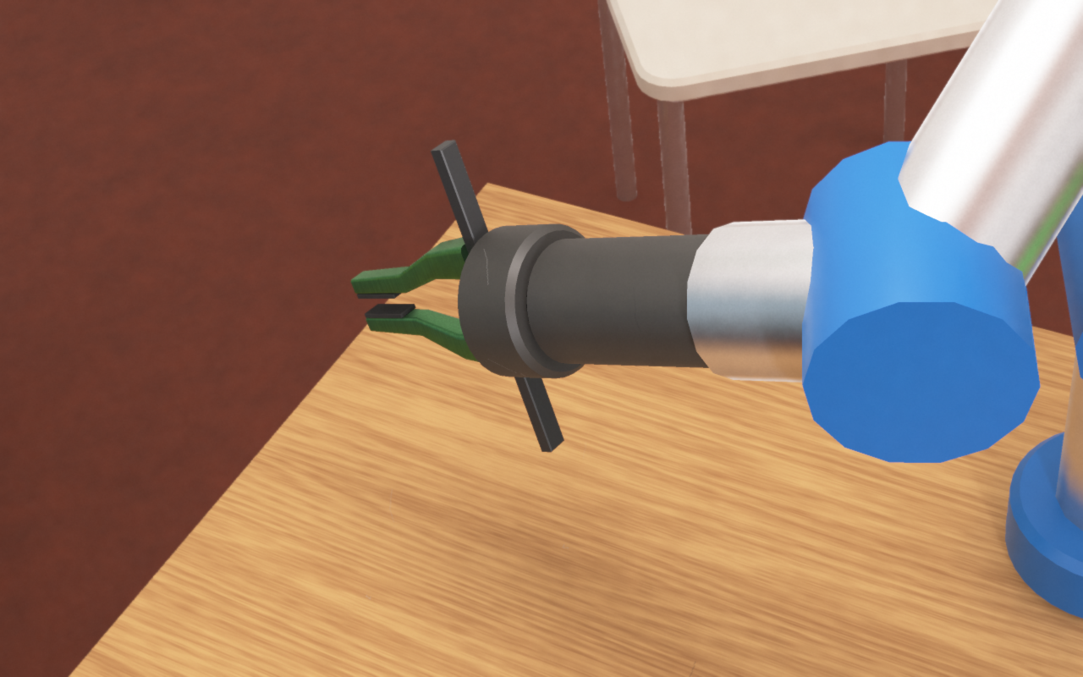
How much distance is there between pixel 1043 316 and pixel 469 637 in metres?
1.543

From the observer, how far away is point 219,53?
280.7 centimetres

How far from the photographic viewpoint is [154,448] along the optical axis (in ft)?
7.143

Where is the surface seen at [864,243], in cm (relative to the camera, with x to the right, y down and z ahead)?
(9.8, -2.9, 53.7)

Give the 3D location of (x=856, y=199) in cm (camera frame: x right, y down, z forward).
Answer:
(9.9, -4.4, 55.3)

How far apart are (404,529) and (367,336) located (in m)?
0.140

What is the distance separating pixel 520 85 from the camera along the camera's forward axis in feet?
8.707

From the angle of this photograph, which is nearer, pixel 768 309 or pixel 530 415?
pixel 768 309

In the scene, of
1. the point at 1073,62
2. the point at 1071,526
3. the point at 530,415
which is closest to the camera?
the point at 1073,62

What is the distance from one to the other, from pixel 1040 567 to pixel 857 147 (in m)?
1.756

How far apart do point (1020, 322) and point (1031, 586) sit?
0.931ft

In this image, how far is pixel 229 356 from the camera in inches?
89.92

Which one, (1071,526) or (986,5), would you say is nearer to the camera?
(1071,526)

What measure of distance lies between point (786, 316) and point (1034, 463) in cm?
27.0

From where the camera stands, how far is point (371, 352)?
3.061ft

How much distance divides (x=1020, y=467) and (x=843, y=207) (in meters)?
0.276

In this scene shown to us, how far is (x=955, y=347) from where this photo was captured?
0.520 meters

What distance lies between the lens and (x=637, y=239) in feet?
2.045

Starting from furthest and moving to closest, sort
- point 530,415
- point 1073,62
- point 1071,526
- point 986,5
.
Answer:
1. point 986,5
2. point 1071,526
3. point 530,415
4. point 1073,62

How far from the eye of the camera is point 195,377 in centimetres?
226.3

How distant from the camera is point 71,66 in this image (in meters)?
2.826

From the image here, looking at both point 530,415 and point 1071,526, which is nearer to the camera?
point 530,415

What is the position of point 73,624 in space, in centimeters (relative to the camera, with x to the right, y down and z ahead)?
(-52.8, 32.2, 198.7)
